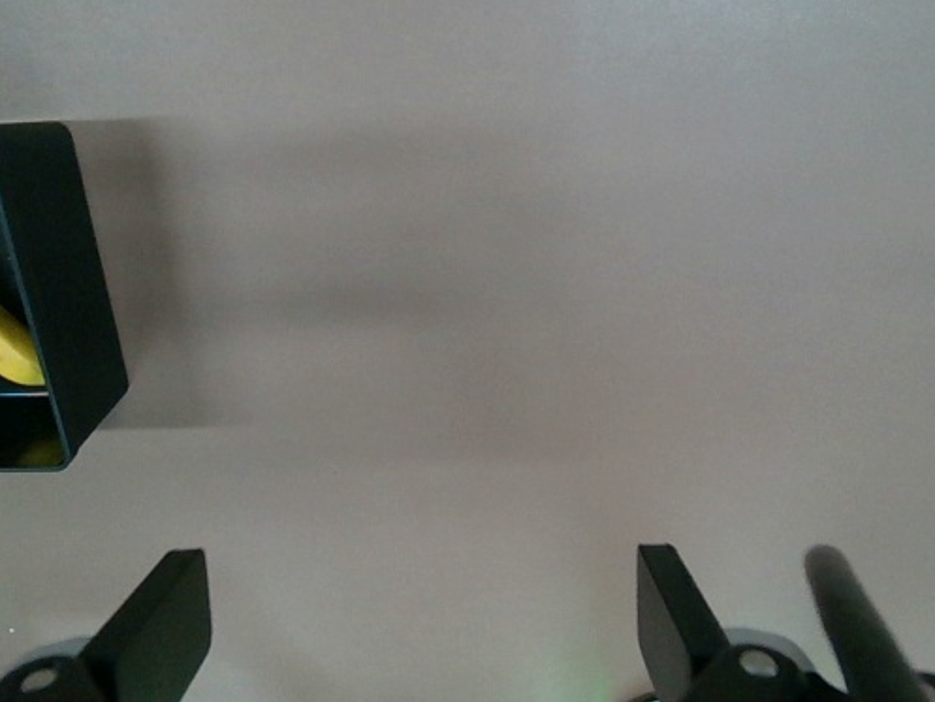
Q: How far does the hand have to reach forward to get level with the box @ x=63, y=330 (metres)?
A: 0.340 metres
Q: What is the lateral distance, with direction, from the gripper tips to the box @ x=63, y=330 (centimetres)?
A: left 26.8 centimetres
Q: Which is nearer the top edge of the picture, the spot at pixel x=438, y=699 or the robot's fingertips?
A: the robot's fingertips
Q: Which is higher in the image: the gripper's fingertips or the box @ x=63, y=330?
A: the box @ x=63, y=330
